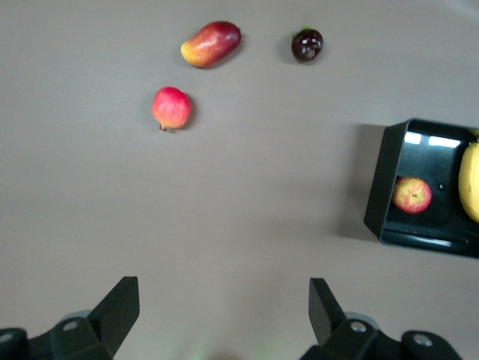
[request] What is the position of the apple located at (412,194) expressed in the camera frame? Axes: x right, y up, z backward. Answer in centimetres.
[reply] (33.7, -2.2, -57.0)
